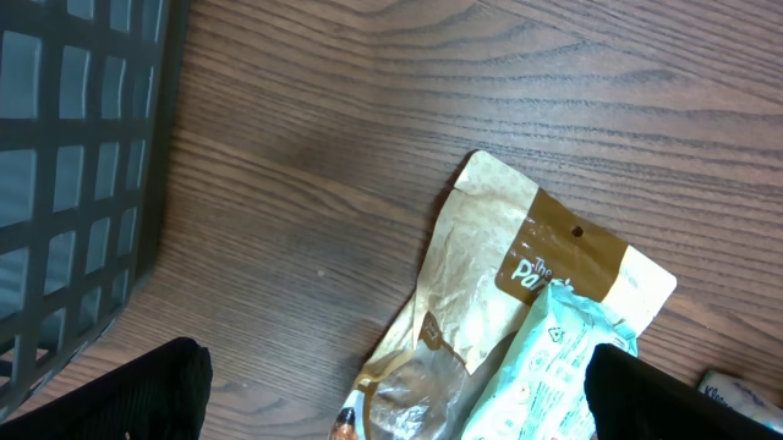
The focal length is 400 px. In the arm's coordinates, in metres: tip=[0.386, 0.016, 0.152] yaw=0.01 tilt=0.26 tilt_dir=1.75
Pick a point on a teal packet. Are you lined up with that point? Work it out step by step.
Teal packet: pixel (531, 405)
Where the gripper would land: (402, 226)
Error right in the image: about 0.073 m
Error up in the image: about -0.087 m
Image right, in the arm's axes = (cos(yaw), sin(yaw)) = (cos(0.01), sin(0.01)) = (1.000, 0.010)
Image up, in the arm's axes = (-sin(yaw), cos(yaw)) = (-0.010, 1.000)
Move = error right * image right + error up * image up = 0.073 * (1.000, 0.010) + (-0.087) * (-0.010, 1.000) = (0.074, -0.086) m
Target = tip + move = (0.386, 0.016) + (0.074, -0.086) = (0.460, -0.070) m
Distance to move = sqrt(0.074^2 + (-0.086)^2) = 0.113 m
Lined up (within 0.02 m)? 0.113 >= 0.02, so no
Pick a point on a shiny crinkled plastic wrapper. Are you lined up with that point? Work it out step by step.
Shiny crinkled plastic wrapper: pixel (512, 242)
Where the gripper would land: (402, 226)
Error right in the image: about 0.062 m
Error up in the image: about -0.002 m
Image right, in the arm's axes = (cos(yaw), sin(yaw)) = (cos(0.01), sin(0.01)) = (1.000, 0.010)
Image up, in the arm's axes = (-sin(yaw), cos(yaw)) = (-0.010, 1.000)
Move = error right * image right + error up * image up = 0.062 * (1.000, 0.010) + (-0.002) * (-0.010, 1.000) = (0.062, -0.001) m
Target = tip + move = (0.386, 0.016) + (0.062, -0.001) = (0.448, 0.015) m
Distance to move = sqrt(0.062^2 + (-0.001)^2) = 0.062 m
Lined up (within 0.02 m)? 0.062 >= 0.02, so no
